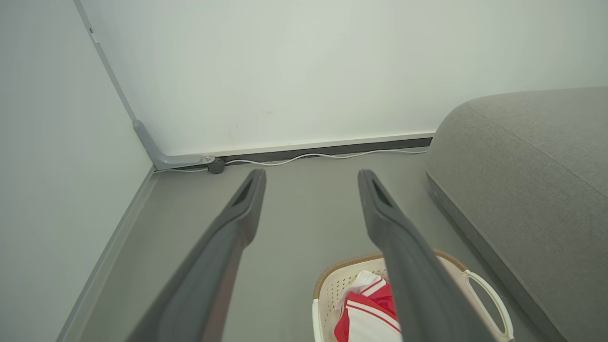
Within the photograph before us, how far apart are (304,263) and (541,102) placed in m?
0.65

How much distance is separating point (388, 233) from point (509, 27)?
95.8cm

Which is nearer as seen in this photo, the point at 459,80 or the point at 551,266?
the point at 551,266

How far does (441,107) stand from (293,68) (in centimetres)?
56.2

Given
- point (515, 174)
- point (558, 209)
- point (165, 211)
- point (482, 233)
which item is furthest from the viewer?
point (165, 211)

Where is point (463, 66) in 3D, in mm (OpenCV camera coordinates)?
(525, -321, 742)

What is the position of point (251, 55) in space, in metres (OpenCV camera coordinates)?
(-0.149, -0.307, 0.650)

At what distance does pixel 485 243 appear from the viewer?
19.15 inches

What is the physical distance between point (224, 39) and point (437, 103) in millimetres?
733

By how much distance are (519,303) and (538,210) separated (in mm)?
215

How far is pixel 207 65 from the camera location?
25.68 inches

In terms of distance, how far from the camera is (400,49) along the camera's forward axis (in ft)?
2.25

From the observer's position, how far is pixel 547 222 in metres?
0.36

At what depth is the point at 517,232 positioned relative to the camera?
0.41 m

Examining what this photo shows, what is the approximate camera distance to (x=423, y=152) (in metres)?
0.90

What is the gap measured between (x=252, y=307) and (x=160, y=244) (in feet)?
1.05

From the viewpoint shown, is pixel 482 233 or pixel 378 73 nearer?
pixel 482 233

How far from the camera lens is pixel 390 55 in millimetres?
698

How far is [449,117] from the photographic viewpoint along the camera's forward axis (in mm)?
588

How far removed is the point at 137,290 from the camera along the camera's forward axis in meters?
0.53

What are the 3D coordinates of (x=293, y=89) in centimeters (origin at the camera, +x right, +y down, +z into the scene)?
(-3.3, -23.6, 73.1)

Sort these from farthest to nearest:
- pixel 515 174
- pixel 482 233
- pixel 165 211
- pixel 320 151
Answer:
pixel 320 151, pixel 165 211, pixel 482 233, pixel 515 174
